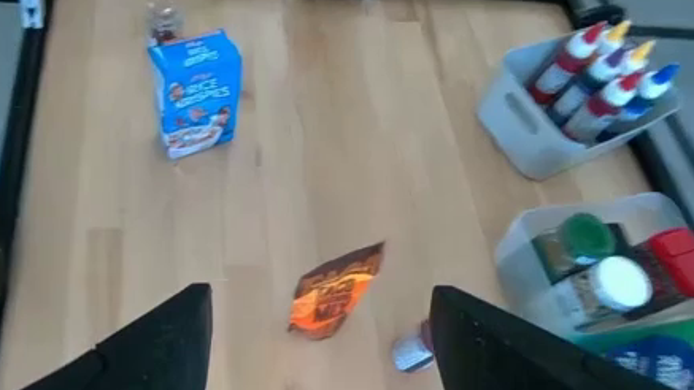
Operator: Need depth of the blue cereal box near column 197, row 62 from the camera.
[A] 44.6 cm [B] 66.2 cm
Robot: A
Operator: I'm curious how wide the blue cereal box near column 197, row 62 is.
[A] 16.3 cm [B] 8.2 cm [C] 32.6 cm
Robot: B
